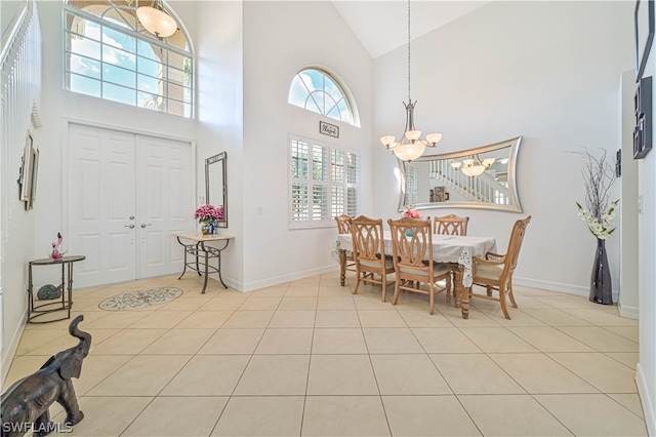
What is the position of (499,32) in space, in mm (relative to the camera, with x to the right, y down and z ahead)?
(2595, -2812, 3953)

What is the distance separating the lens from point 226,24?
3.94 m

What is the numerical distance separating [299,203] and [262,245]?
3.12ft

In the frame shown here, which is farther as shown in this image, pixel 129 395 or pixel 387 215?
pixel 387 215

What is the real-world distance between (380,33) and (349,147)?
7.42 ft

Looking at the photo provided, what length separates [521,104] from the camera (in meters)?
3.78

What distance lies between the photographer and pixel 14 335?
2.12 meters

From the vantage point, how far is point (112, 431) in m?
1.32

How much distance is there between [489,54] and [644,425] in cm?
461

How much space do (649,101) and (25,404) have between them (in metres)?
3.23

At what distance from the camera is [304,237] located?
14.5ft

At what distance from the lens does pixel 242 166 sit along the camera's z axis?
3.63 meters

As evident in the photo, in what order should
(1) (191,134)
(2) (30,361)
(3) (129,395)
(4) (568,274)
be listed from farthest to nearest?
(1) (191,134) > (4) (568,274) > (2) (30,361) > (3) (129,395)

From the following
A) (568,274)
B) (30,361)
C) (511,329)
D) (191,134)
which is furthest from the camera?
(191,134)

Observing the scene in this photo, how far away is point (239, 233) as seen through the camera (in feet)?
12.1

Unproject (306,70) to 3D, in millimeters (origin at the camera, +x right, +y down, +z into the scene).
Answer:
(-370, -2610, 4609)

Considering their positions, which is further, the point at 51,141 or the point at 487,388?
the point at 51,141

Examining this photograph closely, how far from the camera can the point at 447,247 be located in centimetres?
274

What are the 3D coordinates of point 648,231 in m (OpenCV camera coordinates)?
(1.79, 0.07, 1.46)

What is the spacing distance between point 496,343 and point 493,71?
13.0 ft

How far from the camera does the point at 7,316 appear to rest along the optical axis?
76.9 inches

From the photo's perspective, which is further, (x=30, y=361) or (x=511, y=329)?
(x=511, y=329)

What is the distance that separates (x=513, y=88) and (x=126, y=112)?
5.88 meters
